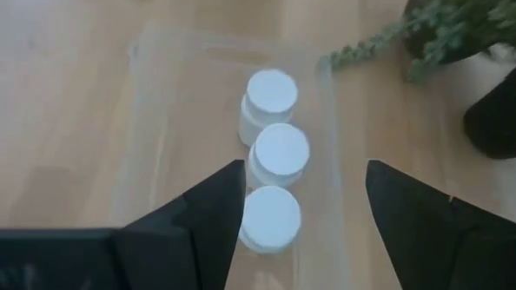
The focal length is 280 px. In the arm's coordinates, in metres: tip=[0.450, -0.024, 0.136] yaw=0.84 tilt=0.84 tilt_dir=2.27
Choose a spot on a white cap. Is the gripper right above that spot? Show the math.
White cap: at (281, 142)
Where the gripper would land: (279, 211)
Error right in the image: about 0.001 m
Error up in the image: about 0.042 m
Image right, in the arm's axes = (cos(yaw), sin(yaw)) = (cos(0.84), sin(0.84)) = (0.667, 0.745)
Image up, in the arm's axes = (-sin(yaw), cos(yaw)) = (-0.745, 0.667)
Move = error right * image right + error up * image up = 0.001 * (0.667, 0.745) + 0.042 * (-0.745, 0.667) = (-0.031, 0.029) m
Goal = tip + move = (0.450, -0.024) + (-0.031, 0.029) = (0.419, 0.005) m
Length of the move = sqrt((-0.031)^2 + 0.029^2) = 0.042 m
Lined up (within 0.02 m)? 0.042 >= 0.02, so no
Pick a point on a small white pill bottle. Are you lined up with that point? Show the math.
Small white pill bottle: at (269, 99)
Where the gripper would land: (279, 211)
Error right in the image: about -0.007 m
Error up in the image: about 0.073 m
Image right, in the arm's axes = (cos(yaw), sin(yaw)) = (cos(0.84), sin(0.84)) = (0.667, 0.745)
Image up, in the arm's axes = (-sin(yaw), cos(yaw)) = (-0.745, 0.667)
Move = error right * image right + error up * image up = -0.007 * (0.667, 0.745) + 0.073 * (-0.745, 0.667) = (-0.059, 0.043) m
Goal = tip + move = (0.450, -0.024) + (-0.059, 0.043) = (0.391, 0.019) m
Length of the move = sqrt((-0.059)^2 + 0.043^2) = 0.073 m
Lined up (within 0.02 m)? 0.073 >= 0.02, so no
